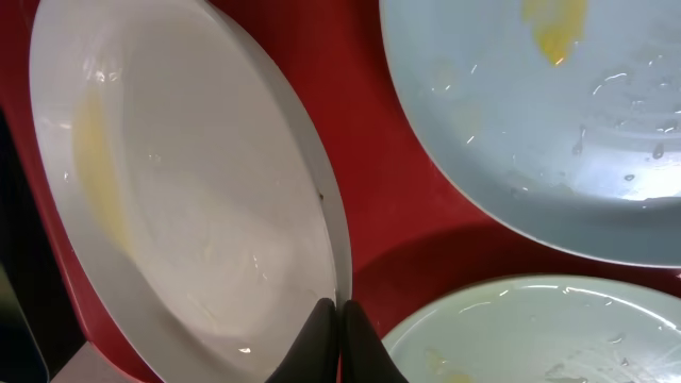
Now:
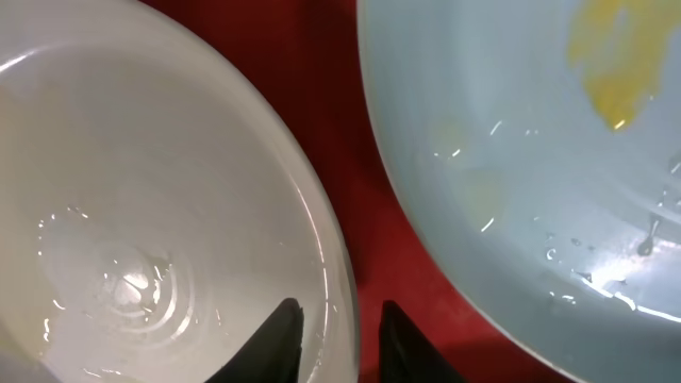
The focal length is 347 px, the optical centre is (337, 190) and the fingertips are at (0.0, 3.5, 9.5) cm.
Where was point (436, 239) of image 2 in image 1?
[433, 150]
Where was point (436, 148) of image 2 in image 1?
[433, 84]
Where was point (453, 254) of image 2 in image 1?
[445, 161]
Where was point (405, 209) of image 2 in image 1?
[414, 129]
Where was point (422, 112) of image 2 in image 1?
[423, 60]
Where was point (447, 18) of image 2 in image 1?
out of view
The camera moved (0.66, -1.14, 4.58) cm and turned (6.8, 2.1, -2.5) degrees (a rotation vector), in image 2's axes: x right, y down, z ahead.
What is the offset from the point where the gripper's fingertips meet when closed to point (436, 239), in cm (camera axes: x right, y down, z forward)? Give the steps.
Match in image 1: (433, 150)
Lens distortion: small
With the camera's turn undone = (433, 150) rotated by (-6.8, -2.1, 2.5) degrees = (420, 195)
Disparity in y = 195 - 239 = -44 px
Pixels from centre = 195 - 190 = 5 px
Depth = (focal length * move down - pixels from centre * move ahead) / disparity = (347 * (-1.14) - 5 * 4.58) / (-44) = (-395.58 - 22.9) / (-44) = -418.48 / (-44) = 9.5 cm
Right of the camera = (x - centre x) * depth / focal length = (436 - 337) * 9.5 / 347 = 2.7 cm
Down from the camera = (y - centre y) * depth / focal length = (239 - 190) * 9.5 / 347 = 1.3 cm
From the fingertips = (right, down, depth) - fingertips = (2.7, 1.3, 9.5) - (0.0, 3.5, 9.5) = (2.7, -2.2, 0.0) cm
Between the fingers? no
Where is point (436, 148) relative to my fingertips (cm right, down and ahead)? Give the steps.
Match in image 1: (433, 84)
Lens distortion: small, but there's too little parallax to triangulate reliably
Depth by eye ~ 8.7 cm
Right of the camera = (x - centre x) * depth / focal length = (436 - 337) * 8.7 / 347 = 2.5 cm
Down from the camera = (y - centre y) * depth / focal length = (148 - 190) * 8.7 / 347 = -1.1 cm
From the fingertips = (right, down, depth) - fingertips = (2.5, -1.1, 8.7) - (0.0, 3.5, 9.5) = (2.5, -4.6, -0.8) cm
Between the fingers? no
